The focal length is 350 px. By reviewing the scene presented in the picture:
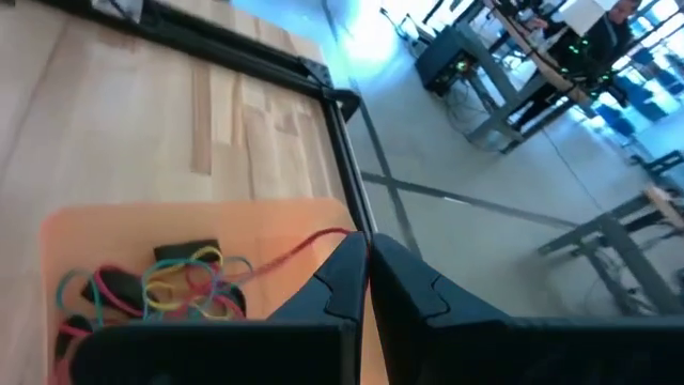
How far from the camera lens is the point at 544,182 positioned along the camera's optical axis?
3.510m

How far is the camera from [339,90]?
1.915 ft

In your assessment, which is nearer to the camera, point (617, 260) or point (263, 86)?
point (263, 86)

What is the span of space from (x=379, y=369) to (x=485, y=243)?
2102mm

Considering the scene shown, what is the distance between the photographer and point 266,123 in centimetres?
48.3

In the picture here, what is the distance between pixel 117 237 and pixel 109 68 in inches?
9.13

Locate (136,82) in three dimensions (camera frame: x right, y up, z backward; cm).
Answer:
(-23.6, 12.5, -39.9)

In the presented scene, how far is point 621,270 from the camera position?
2.295 meters

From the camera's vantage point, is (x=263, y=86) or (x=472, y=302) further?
(x=263, y=86)

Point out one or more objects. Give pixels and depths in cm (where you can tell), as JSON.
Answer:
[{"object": "red rubber band", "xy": [315, 235]}, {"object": "bin", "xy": [107, 231], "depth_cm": 25.1}]

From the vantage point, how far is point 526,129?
335.9cm

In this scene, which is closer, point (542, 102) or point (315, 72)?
point (315, 72)

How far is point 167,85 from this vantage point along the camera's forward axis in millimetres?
422

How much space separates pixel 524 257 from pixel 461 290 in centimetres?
268.1

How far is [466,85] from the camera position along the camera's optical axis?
351.2 centimetres

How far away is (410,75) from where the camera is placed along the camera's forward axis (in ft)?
10.604

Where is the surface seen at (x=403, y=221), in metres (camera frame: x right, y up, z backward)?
(0.342, -0.168, -1.900)

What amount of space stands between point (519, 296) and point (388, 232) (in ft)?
3.273
